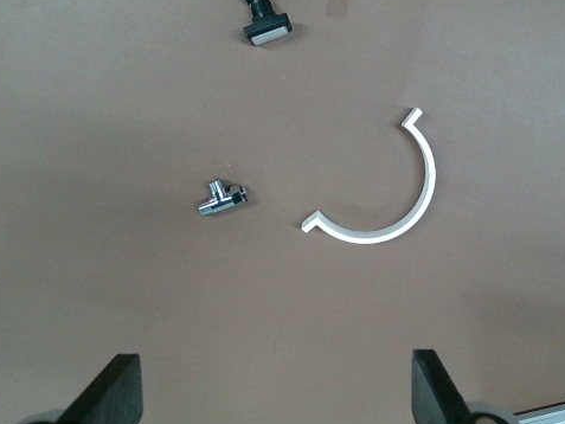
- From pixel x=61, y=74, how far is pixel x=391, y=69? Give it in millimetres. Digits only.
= 390
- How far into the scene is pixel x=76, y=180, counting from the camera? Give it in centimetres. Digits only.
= 58.1
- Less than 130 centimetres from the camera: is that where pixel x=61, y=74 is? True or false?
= True.
